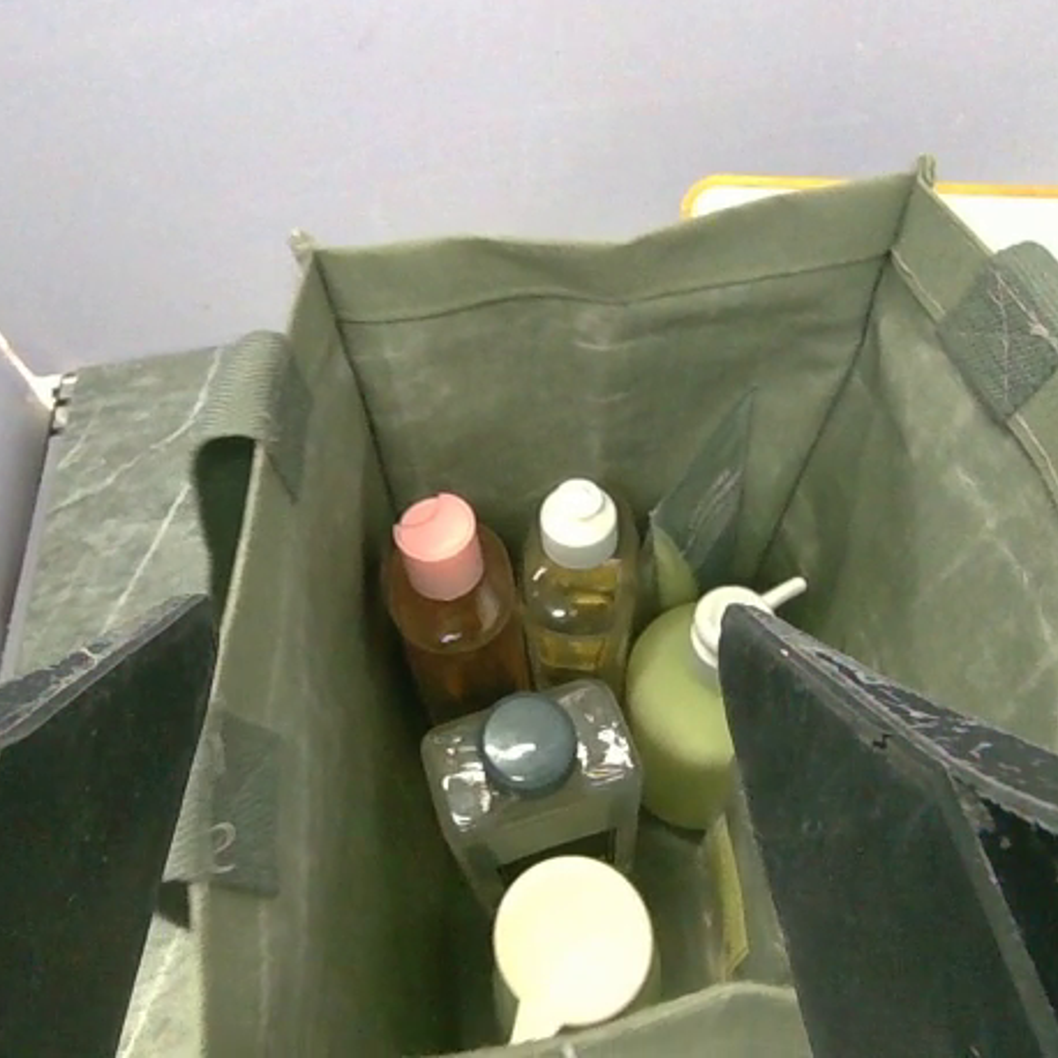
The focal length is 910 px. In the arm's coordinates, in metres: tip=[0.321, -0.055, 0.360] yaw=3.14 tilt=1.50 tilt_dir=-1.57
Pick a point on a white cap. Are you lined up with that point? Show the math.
White cap: pixel (580, 520)
Going straight down, the gripper lands at: (530, 881)
Error right in the picture ≈ 0.024 m
Error up in the picture ≈ 0.135 m
Picture right, in the arm's axes = (cos(yaw), sin(yaw)) = (cos(3.14), sin(3.14)) = (-1.000, 0.002)
Picture up, in the arm's axes = (-sin(yaw), cos(yaw)) = (-0.002, -1.000)
Move = error right × picture right + error up × picture up = 0.024 × (-1.000, 0.002) + 0.135 × (-0.002, -1.000) = (-0.024, -0.135) m
Target = tip + move = (0.321, -0.055) + (-0.024, -0.135) = (0.297, -0.190) m
Length of the move = √((-0.024)² + (-0.135)²) = 0.137 m
Lined up (within 0.02 m)? 0.137 ≥ 0.02, so no
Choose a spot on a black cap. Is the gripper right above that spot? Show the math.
Black cap: pixel (527, 784)
Going straight down, the gripper lands at: (530, 881)
Error right in the picture ≈ 0.000 m
Error up in the picture ≈ 0.033 m
Picture right, in the arm's axes = (cos(yaw), sin(yaw)) = (cos(3.14), sin(3.14)) = (-1.000, 0.002)
Picture up, in the arm's axes = (-sin(yaw), cos(yaw)) = (-0.002, -1.000)
Move = error right × picture right + error up × picture up = 0.000 × (-1.000, 0.002) + 0.033 × (-0.002, -1.000) = (0.000, -0.033) m
Target = tip + move = (0.321, -0.055) + (0.000, -0.033) = (0.321, -0.088) m
Length of the move = √(0.000² + (-0.033)²) = 0.033 m
Lined up (within 0.02 m)? 0.033 ≥ 0.02, so no
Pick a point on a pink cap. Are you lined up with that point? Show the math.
Pink cap: pixel (440, 546)
Going straight down, the gripper lands at: (530, 881)
Error right in the picture ≈ -0.029 m
Error up in the picture ≈ 0.115 m
Picture right, in the arm's axes = (cos(yaw), sin(yaw)) = (cos(3.14), sin(3.14)) = (-1.000, 0.002)
Picture up, in the arm's axes = (-sin(yaw), cos(yaw)) = (-0.002, -1.000)
Move = error right × picture right + error up × picture up = -0.029 × (-1.000, 0.002) + 0.115 × (-0.002, -1.000) = (0.029, -0.115) m
Target = tip + move = (0.321, -0.055) + (0.029, -0.115) = (0.350, -0.170) m
Length of the move = √(0.029² + (-0.115)²) = 0.119 m
Lined up (within 0.02 m)? 0.119 ≥ 0.02, so no
